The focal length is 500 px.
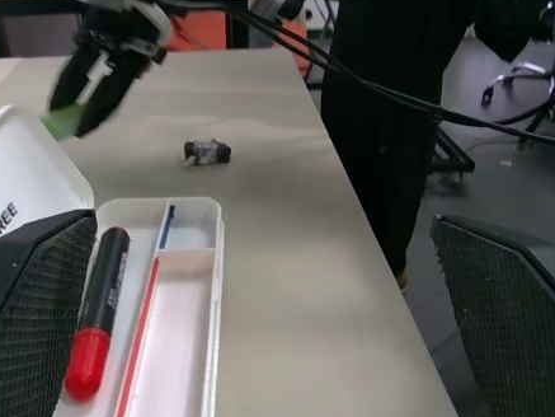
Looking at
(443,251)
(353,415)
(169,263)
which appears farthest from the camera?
(169,263)

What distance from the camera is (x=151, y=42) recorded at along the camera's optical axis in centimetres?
35.8

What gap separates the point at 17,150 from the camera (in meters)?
0.289

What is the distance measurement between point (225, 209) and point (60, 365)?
291 millimetres

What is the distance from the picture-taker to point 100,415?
216 millimetres

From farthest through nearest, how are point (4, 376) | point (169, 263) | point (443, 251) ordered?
point (169, 263) > point (443, 251) > point (4, 376)

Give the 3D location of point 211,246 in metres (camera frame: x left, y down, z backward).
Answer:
(0.043, 0.024, -0.321)

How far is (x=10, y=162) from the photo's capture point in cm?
27.9

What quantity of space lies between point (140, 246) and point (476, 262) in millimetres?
260

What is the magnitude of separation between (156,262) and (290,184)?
14.8 centimetres

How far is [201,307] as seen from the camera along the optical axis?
27.3 centimetres

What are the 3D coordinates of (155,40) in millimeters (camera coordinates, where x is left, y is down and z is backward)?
(90, -124, -358)

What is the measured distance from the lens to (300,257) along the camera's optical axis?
0.326 m

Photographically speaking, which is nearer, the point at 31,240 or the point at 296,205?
the point at 31,240

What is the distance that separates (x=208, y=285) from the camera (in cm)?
28.9

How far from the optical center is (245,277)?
0.305 m

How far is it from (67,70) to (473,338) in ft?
1.142

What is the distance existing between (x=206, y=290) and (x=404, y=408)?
0.392ft

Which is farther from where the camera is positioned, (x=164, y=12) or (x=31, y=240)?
(x=164, y=12)

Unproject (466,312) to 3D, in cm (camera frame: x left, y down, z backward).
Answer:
(-3.4, 1.9, -9.4)

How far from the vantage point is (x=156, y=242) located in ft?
1.015

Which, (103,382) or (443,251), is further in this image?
(103,382)
